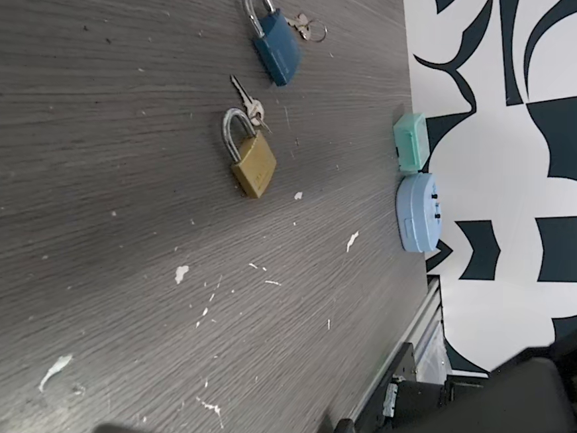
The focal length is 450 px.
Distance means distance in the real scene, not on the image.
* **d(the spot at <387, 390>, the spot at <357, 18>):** 38.3 cm
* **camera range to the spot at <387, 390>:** 48.1 cm
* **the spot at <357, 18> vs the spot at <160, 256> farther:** the spot at <357, 18>
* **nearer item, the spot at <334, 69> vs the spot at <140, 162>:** the spot at <140, 162>
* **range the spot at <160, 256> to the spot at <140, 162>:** 4.5 cm
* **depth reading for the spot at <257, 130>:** 30.3 cm
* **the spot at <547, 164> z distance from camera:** 64.5 cm
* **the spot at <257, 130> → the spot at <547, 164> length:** 53.7 cm
